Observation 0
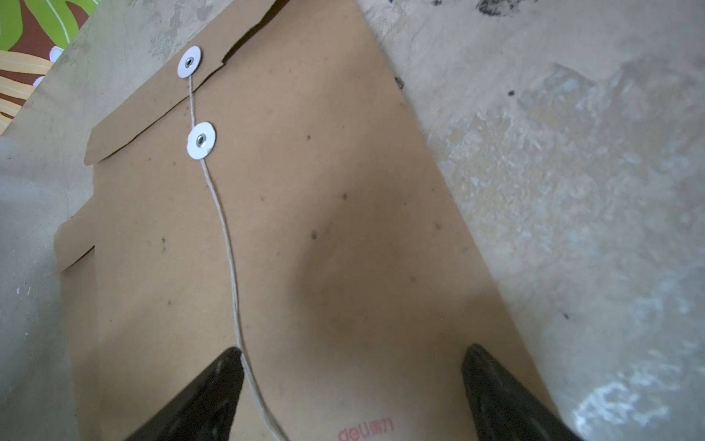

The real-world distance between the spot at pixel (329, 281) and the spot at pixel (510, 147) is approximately 9 centimeters.
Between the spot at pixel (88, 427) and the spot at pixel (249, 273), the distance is 16 centimeters.
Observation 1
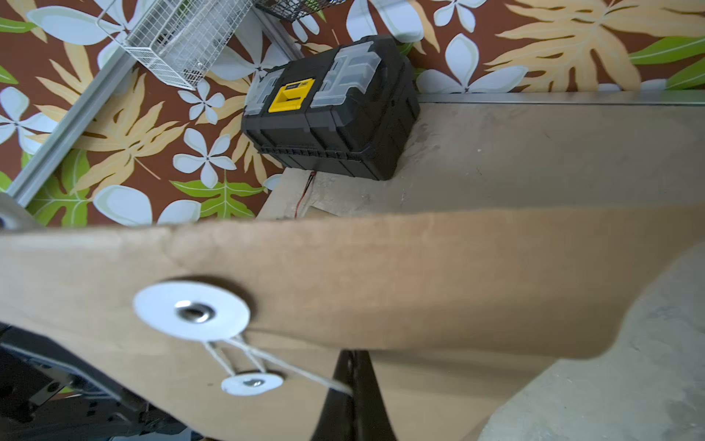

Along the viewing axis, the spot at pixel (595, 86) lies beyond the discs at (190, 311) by 33 centimeters.
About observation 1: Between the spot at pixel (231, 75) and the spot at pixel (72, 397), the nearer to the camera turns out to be the spot at pixel (72, 397).
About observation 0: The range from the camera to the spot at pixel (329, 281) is 11 centimeters.
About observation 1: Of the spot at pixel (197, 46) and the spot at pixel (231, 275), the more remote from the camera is the spot at pixel (197, 46).
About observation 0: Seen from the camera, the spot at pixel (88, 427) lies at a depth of 16 centimeters.
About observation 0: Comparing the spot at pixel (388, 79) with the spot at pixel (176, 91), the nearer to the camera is the spot at pixel (388, 79).
